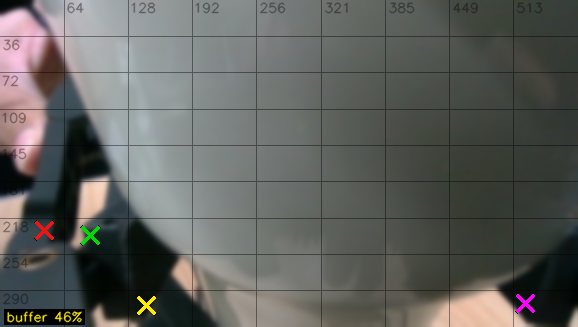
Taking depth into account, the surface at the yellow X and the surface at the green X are 2 cm apart.
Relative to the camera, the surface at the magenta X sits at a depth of 7 cm.
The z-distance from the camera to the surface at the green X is 6 cm.
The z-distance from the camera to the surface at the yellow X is 7 cm.
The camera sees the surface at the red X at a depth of 9 cm.
